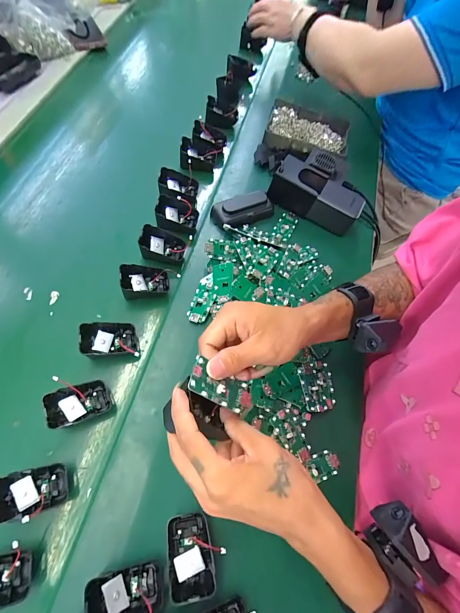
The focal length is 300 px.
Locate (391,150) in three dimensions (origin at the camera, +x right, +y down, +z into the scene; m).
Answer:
(0.369, -0.355, 0.733)

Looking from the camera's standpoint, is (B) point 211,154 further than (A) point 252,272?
Yes

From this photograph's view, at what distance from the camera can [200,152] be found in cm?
57.9

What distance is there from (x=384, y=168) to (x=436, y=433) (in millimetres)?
720

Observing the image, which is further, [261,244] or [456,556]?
[261,244]

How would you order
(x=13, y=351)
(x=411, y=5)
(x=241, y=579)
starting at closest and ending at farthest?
(x=241, y=579) → (x=13, y=351) → (x=411, y=5)

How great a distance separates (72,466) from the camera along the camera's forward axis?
1.079 feet

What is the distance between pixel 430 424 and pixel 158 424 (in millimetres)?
279

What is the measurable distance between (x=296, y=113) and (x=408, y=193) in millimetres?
348

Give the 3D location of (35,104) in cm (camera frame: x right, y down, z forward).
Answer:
(-45.8, -47.0, 71.3)

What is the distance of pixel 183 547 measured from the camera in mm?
289

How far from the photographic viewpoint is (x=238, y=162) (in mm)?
599

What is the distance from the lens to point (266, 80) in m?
0.79

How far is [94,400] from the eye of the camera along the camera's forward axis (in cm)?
35.2

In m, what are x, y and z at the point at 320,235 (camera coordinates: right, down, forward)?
(0.159, -0.123, 0.546)

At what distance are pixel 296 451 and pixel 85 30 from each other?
1098 millimetres

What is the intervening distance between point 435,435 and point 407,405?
0.204 ft

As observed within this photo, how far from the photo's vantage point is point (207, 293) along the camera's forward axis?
0.43m

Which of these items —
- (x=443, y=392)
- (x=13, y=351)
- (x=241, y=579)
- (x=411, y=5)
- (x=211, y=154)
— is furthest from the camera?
(x=411, y=5)

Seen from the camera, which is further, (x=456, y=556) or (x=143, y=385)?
(x=143, y=385)

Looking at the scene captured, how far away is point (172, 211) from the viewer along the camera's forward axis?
0.50 m

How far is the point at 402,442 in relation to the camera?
29.7 centimetres

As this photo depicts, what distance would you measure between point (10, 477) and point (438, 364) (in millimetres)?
439
